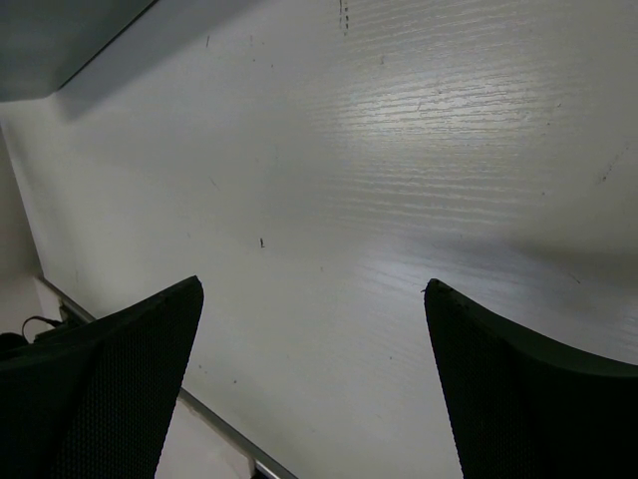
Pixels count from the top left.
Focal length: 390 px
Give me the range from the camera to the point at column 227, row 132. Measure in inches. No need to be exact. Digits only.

11

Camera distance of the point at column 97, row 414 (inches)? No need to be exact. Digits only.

3

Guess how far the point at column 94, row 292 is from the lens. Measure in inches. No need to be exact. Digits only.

24

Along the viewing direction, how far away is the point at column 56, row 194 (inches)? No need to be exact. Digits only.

25

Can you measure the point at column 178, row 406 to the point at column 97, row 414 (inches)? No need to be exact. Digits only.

17

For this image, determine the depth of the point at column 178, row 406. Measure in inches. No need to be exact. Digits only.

18

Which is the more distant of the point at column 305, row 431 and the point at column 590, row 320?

point at column 305, row 431

